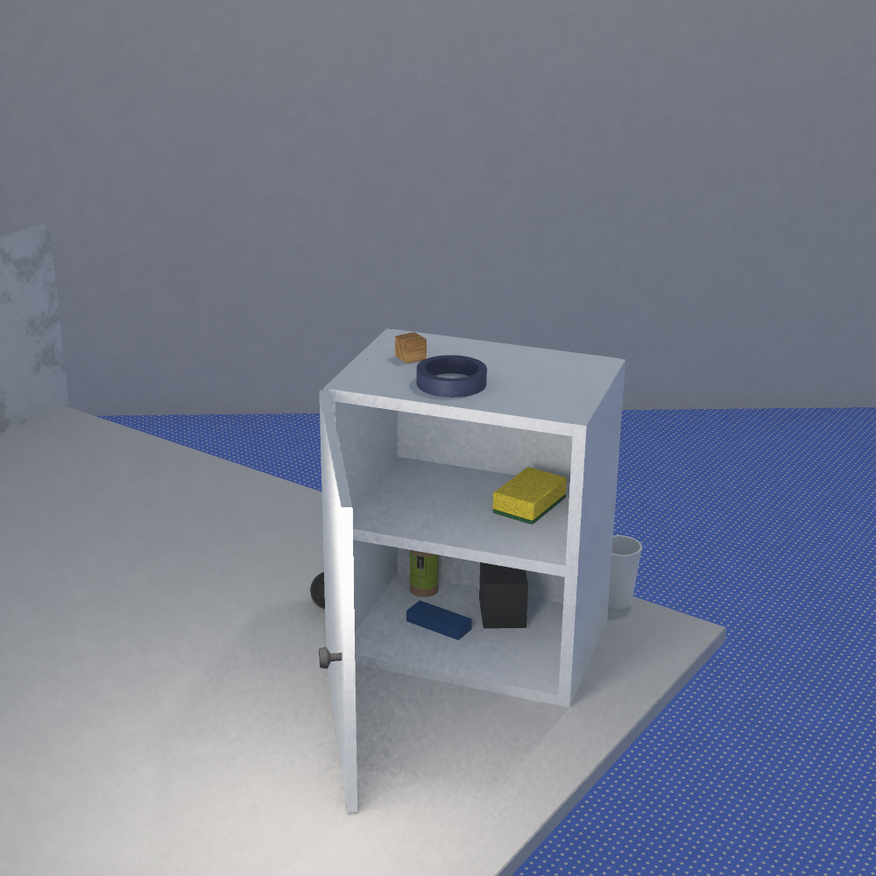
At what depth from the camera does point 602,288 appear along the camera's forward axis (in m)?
4.579

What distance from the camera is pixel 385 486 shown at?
220.2cm

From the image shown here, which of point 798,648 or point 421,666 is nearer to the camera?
point 421,666

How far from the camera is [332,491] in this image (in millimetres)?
1809

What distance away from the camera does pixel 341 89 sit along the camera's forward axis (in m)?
4.271

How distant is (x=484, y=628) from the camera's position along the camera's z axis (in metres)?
2.238

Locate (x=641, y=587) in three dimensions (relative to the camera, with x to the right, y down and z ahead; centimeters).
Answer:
(53.2, 39.0, 371.8)

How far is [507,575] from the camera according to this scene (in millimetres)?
2227

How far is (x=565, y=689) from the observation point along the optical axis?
2.069 metres

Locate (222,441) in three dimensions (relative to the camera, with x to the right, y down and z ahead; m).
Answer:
(-0.684, 0.010, 4.508)

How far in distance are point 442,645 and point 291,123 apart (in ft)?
8.221

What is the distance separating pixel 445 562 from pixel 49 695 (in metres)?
0.661

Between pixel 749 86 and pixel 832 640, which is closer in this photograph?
pixel 832 640

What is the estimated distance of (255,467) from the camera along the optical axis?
14.238ft

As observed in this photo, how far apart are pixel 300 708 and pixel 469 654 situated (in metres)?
0.275

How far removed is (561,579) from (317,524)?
51.3 cm

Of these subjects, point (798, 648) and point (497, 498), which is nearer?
point (497, 498)
